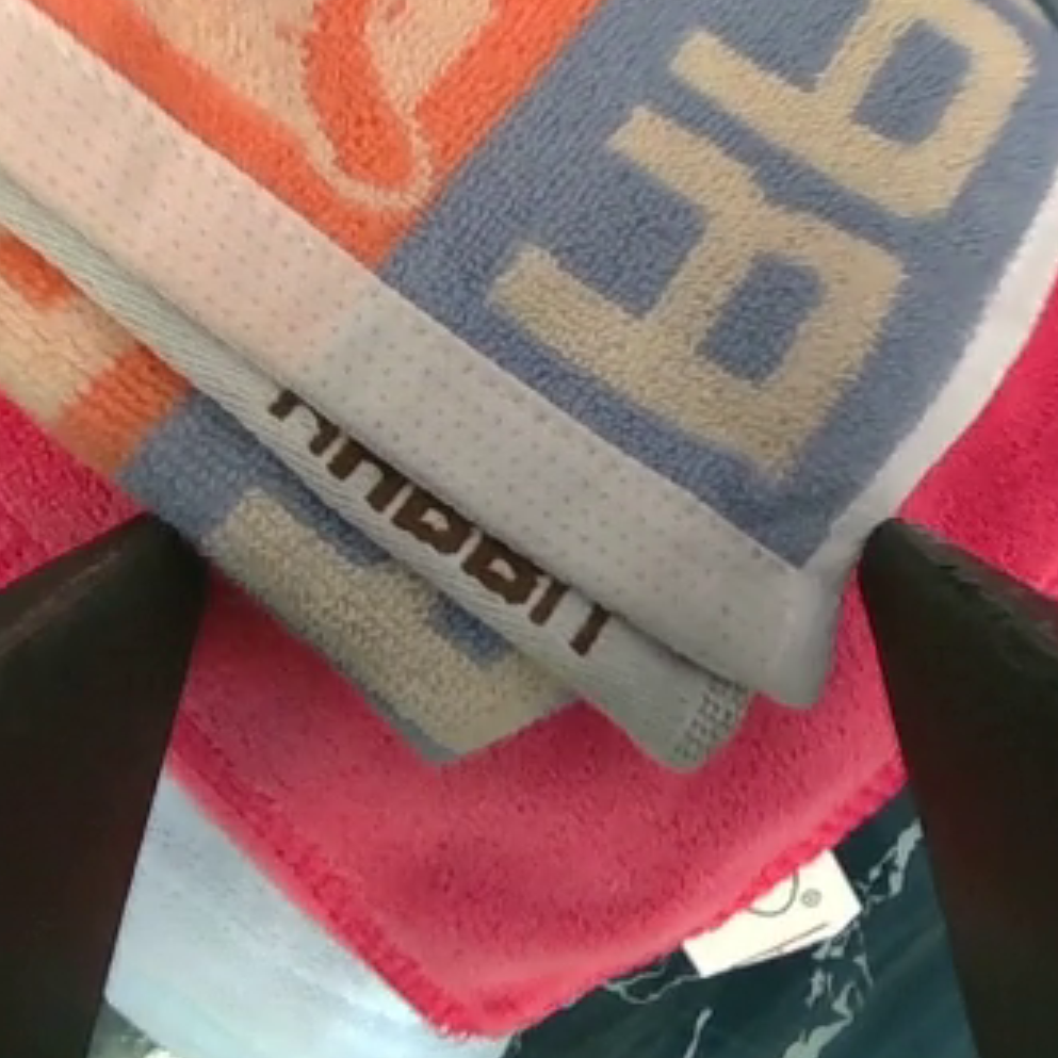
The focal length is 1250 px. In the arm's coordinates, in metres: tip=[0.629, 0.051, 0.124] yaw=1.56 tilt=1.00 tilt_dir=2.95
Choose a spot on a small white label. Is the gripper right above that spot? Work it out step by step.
Small white label: at (803, 909)
Going straight down, the gripper lands at: (532, 563)
Error right in the image ≈ 0.086 m
Error up in the image ≈ -0.072 m
Image right, in the arm's axes = (cos(yaw), sin(yaw)) = (cos(1.56), sin(1.56)) = (0.011, 1.000)
Image up, in the arm's axes = (-sin(yaw), cos(yaw)) = (-1.000, 0.011)
Move = error right * image right + error up * image up = 0.086 * (0.011, 1.000) + (-0.072) * (-1.000, 0.011) = (0.073, 0.085) m
Target = tip + move = (0.629, 0.051) + (0.073, 0.085) = (0.702, 0.136) m
Length of the move = sqrt(0.073^2 + 0.085^2) = 0.112 m
Lined up (within 0.02 m)? 0.112 >= 0.02, so no
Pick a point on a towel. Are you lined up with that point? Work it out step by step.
Towel: at (583, 167)
Going straight down, the gripper lands at: (532, 563)
Error right in the image ≈ 0.003 m
Error up in the image ≈ 0.046 m
Image right, in the arm's axes = (cos(yaw), sin(yaw)) = (cos(1.56), sin(1.56)) = (0.011, 1.000)
Image up, in the arm's axes = (-sin(yaw), cos(yaw)) = (-1.000, 0.011)
Move = error right * image right + error up * image up = 0.003 * (0.011, 1.000) + 0.046 * (-1.000, 0.011) = (-0.046, 0.004) m
Target = tip + move = (0.629, 0.051) + (-0.046, 0.004) = (0.583, 0.055) m
Length of the move = sqrt((-0.046)^2 + 0.004^2) = 0.046 m
Lined up (within 0.02 m)? 0.046 >= 0.02, so no
